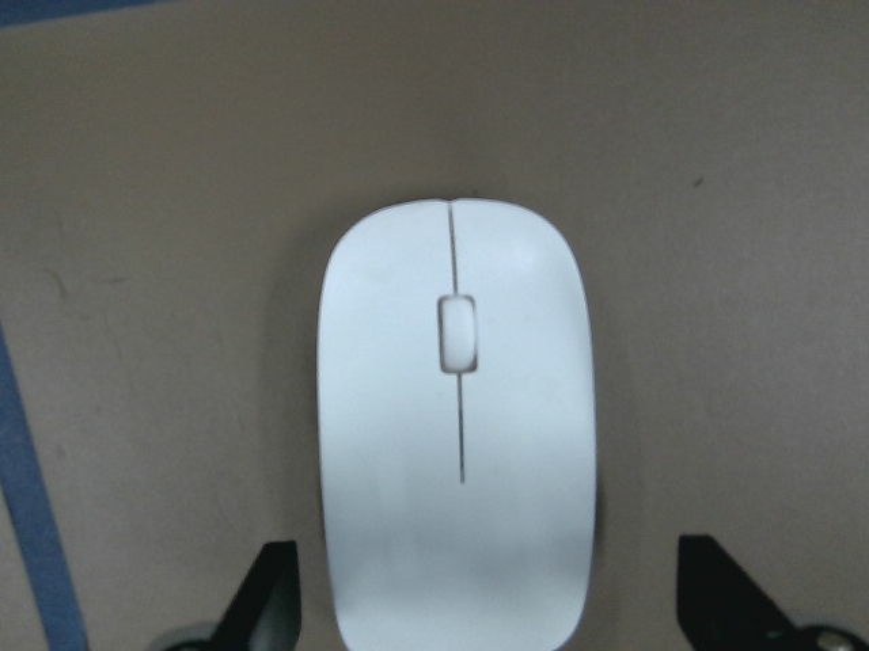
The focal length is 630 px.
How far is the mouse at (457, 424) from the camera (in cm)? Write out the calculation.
Real size ≈ 6.2 cm
Opposite edges: (319, 428), (594, 422)
Size in the image = √((594 - 319)² + (428 - 422)²) = 275 px
Distance from the camera = focal length · real size / size in the image = 630 · 6.2 / 275 = 14.2 cm
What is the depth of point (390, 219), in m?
0.14
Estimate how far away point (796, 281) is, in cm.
15.7
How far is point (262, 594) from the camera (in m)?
0.12
